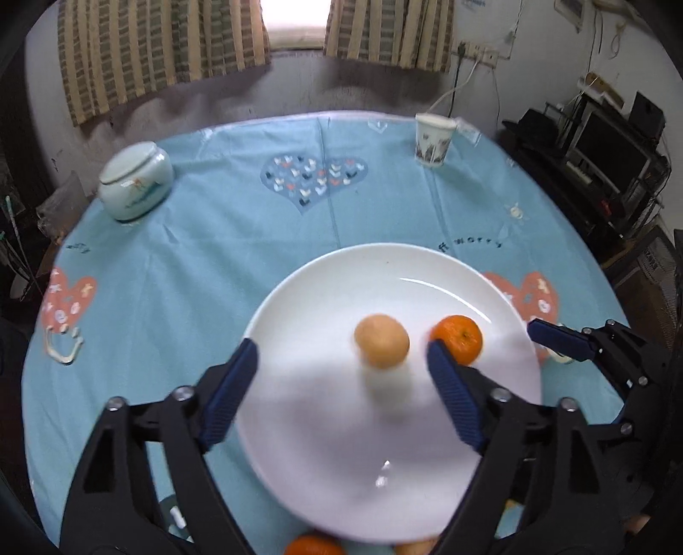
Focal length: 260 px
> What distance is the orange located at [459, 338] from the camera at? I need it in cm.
18.6 centimetres
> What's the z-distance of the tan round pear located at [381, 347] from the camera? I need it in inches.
7.4 inches
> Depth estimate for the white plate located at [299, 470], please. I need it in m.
0.148 metres
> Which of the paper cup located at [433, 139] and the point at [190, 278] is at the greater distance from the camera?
The paper cup located at [433, 139]
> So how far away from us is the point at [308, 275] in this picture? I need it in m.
0.229 metres
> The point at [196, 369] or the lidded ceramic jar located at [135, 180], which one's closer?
The point at [196, 369]
